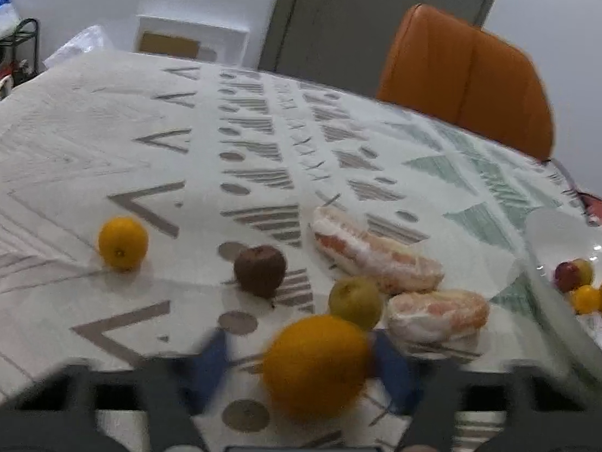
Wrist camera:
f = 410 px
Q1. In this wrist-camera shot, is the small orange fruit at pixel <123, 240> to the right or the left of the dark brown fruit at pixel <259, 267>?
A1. left

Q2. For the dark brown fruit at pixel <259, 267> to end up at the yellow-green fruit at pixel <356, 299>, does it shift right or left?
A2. right

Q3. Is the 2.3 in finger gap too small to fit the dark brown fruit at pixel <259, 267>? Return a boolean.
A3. false

